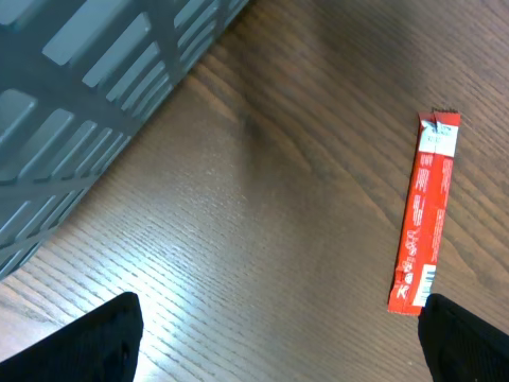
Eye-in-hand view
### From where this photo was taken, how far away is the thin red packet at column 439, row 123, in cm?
approximately 26.2 cm

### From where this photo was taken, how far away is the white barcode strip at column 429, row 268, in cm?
approximately 25.9 cm

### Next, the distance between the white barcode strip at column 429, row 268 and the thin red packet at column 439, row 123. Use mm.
approximately 111 mm

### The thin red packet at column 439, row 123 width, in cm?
approximately 2.9 cm

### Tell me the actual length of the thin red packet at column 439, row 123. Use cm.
approximately 15.8 cm

